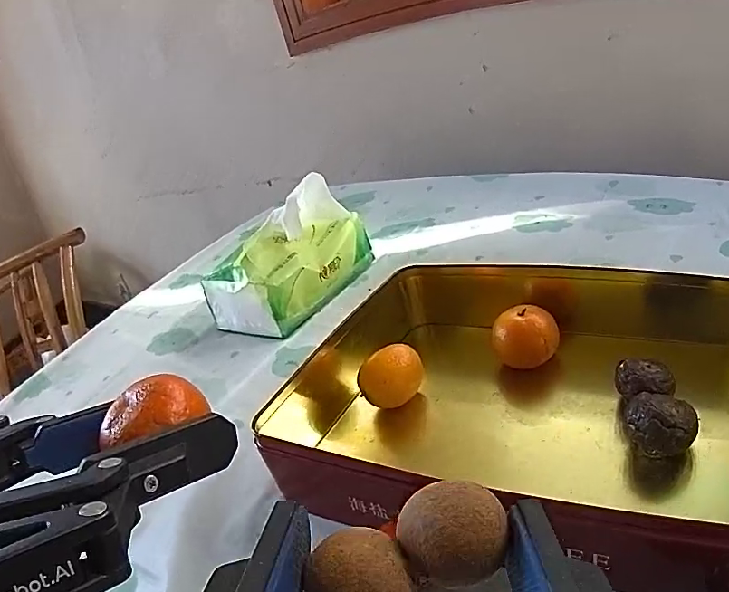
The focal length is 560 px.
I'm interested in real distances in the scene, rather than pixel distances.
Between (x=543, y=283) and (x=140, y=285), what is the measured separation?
1.853 meters

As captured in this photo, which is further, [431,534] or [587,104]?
[587,104]

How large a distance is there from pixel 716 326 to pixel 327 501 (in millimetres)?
242

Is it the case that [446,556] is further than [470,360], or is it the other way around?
[470,360]

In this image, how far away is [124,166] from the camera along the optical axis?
5.151 feet

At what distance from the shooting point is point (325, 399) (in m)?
0.325

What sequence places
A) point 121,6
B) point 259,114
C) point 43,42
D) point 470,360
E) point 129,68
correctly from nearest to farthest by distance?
point 470,360, point 259,114, point 121,6, point 129,68, point 43,42

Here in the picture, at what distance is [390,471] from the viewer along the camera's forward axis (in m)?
0.217

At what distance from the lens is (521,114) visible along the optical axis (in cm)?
74.6

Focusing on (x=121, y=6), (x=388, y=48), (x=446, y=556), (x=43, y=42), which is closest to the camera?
(x=446, y=556)

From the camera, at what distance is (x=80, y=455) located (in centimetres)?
17.7

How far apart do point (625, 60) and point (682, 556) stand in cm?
63.7

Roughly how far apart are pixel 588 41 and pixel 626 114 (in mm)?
109

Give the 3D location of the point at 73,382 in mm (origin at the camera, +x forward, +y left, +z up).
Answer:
(510, 298, -79)

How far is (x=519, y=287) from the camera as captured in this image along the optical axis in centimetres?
34.9

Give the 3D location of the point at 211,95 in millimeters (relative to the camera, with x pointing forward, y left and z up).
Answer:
(1153, 341, 450)

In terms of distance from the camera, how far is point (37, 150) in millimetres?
2025

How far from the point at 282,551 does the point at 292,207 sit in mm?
387

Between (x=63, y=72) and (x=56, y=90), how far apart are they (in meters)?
0.128

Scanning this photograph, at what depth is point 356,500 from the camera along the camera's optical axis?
0.242 metres

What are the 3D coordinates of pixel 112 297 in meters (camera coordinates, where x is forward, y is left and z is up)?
(2.212, 1.073, 0.021)

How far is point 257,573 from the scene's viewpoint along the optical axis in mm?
88

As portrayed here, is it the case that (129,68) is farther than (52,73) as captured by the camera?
No
